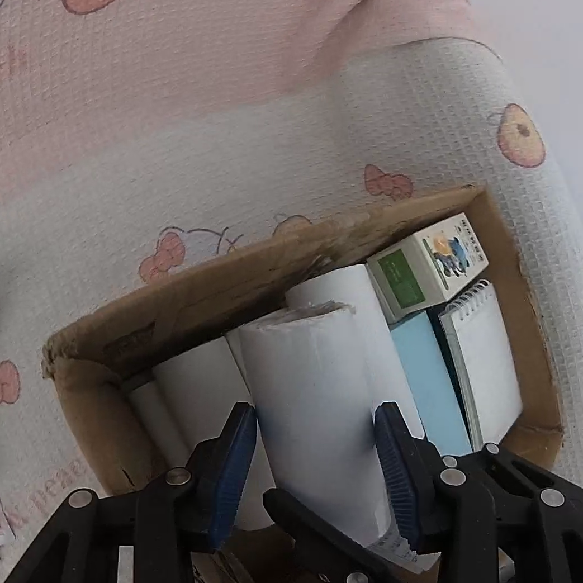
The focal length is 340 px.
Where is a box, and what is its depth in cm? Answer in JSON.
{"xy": [422, 271], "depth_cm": 21.1}
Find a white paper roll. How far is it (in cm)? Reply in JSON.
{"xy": [307, 369], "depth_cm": 10.9}
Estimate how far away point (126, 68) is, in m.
0.209
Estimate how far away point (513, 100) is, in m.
0.216
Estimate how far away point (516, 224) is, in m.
0.247
